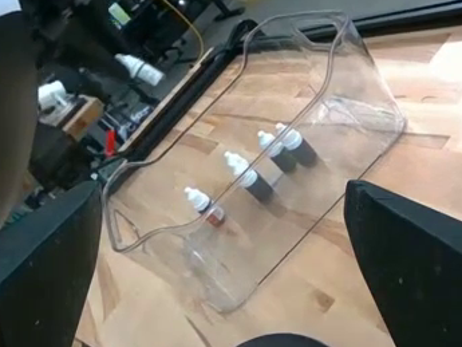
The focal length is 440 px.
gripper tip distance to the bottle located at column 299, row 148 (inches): 12
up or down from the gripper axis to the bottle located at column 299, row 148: down
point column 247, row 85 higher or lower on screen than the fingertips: higher
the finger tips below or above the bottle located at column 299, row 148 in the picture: below
